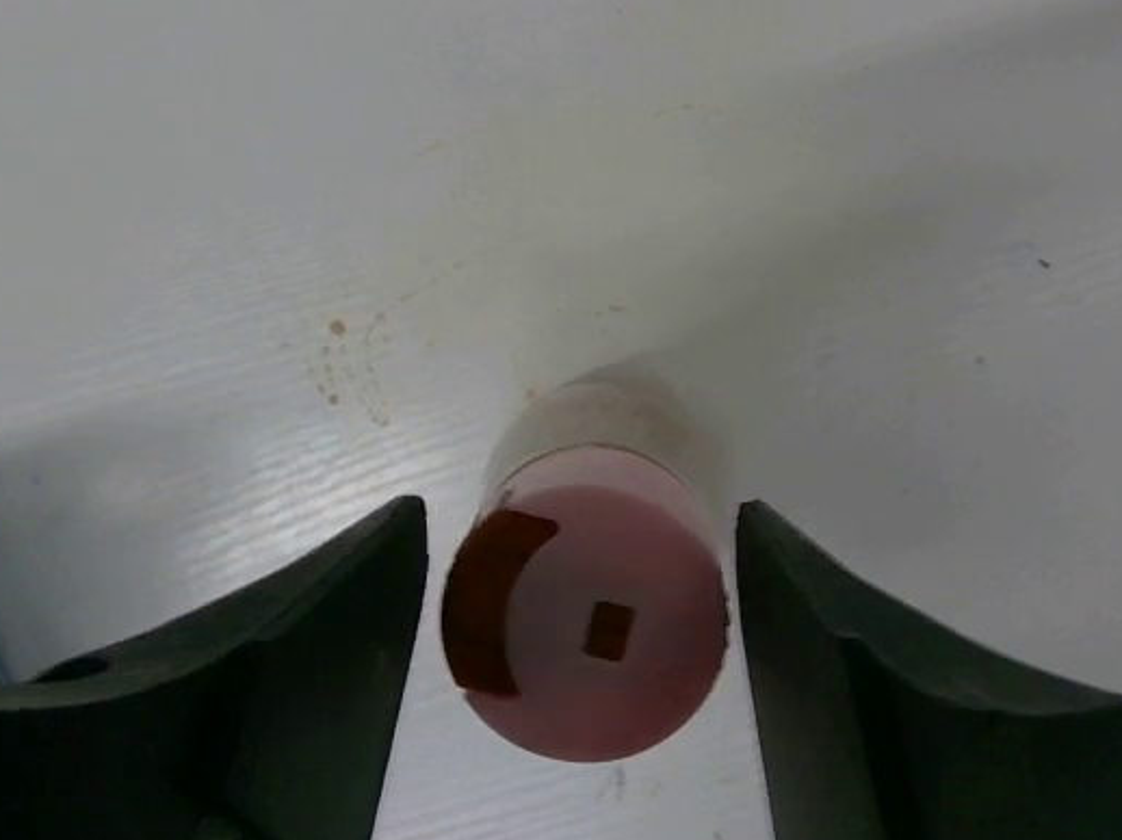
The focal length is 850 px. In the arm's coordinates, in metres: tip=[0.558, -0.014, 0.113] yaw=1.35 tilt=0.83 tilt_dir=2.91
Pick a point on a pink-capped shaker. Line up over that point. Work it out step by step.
Pink-capped shaker: pixel (588, 622)
Going straight down, the gripper lands at: (577, 518)
Gap right in the image ≈ 0.002 m
Gap up in the image ≈ -0.014 m
Image right, in the arm's axes = (cos(yaw), sin(yaw)) = (cos(1.35), sin(1.35)) = (0.219, 0.976)
Image up, in the arm's axes = (-sin(yaw), cos(yaw)) = (-0.976, 0.219)
Move = gap right · image right + gap up · image up = 0.002 · (0.219, 0.976) + (-0.014) · (-0.976, 0.219) = (0.014, -0.001) m
Goal = tip + move = (0.558, -0.014) + (0.014, -0.001) = (0.572, -0.015) m
Length of the move = √(0.014² + (-0.001)²) = 0.014 m
Lined up before moving (within 0.02 m)? 0.014 < 0.02, so yes
